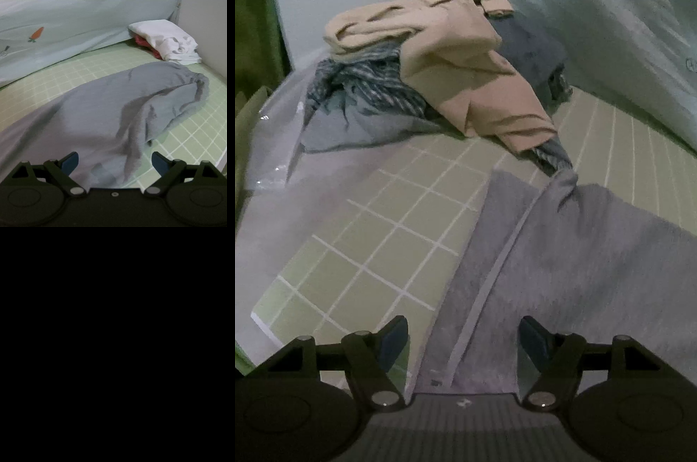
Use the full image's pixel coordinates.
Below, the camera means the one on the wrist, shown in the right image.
Can you see whether point 279,110 or the checked mat at 378,248 is farther from the camera? -> point 279,110
Could you check which is nearer to the camera, the beige garment at 456,60 or the grey garment at 587,270? -> the grey garment
How far away from the viewer does point 615,211 sit? -> 231 mm
Where along the depth axis is the blue-and-white streaked cloth at 367,85, counting from the camera? -> 262 mm
I need the actual distance from the checked mat at 378,248 to the grey garment at 587,270, not the on-screen one. -> 164 mm
In three-dimensional space, how far apart are point 306,191 and the beige garment at 456,60? -> 210 mm
